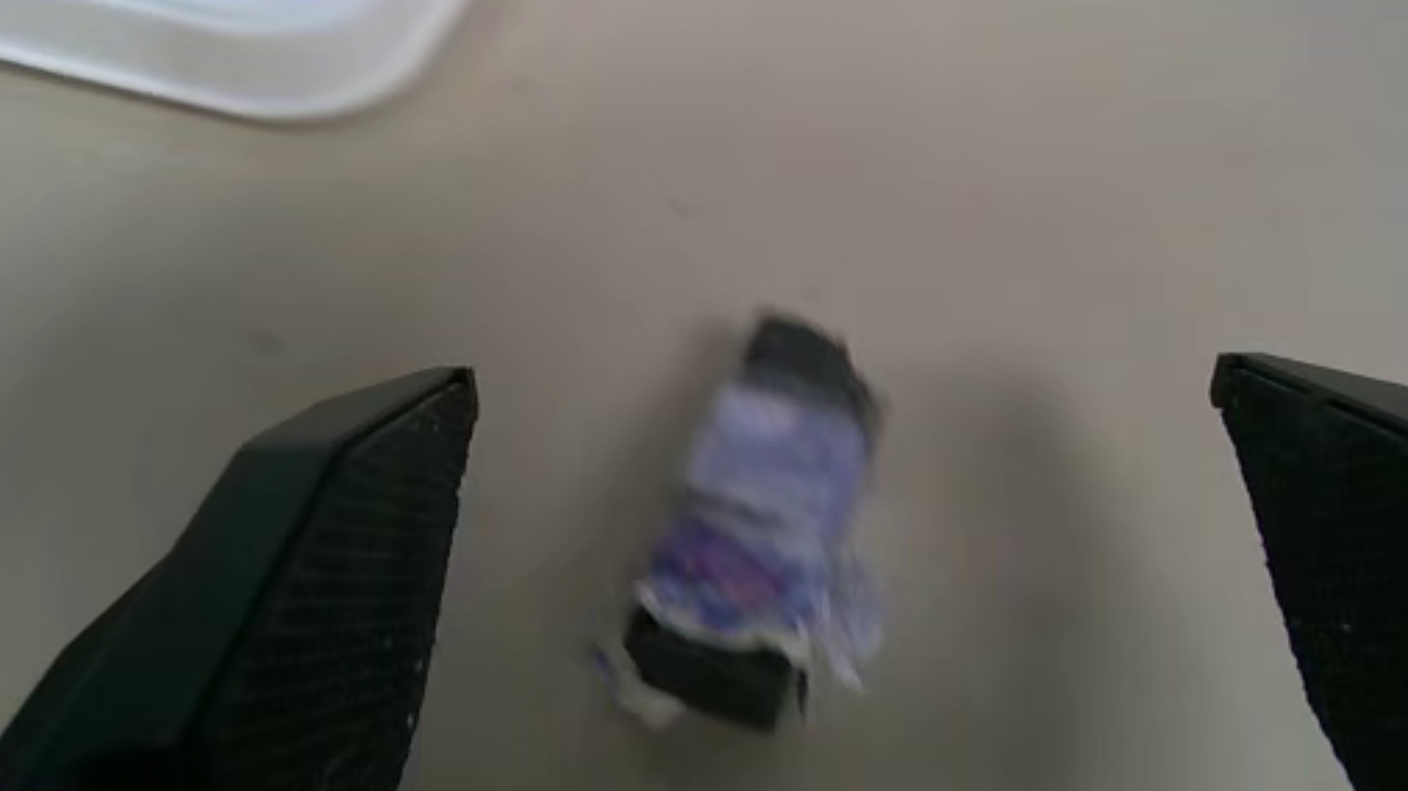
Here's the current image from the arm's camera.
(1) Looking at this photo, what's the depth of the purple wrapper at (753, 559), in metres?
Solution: 0.11
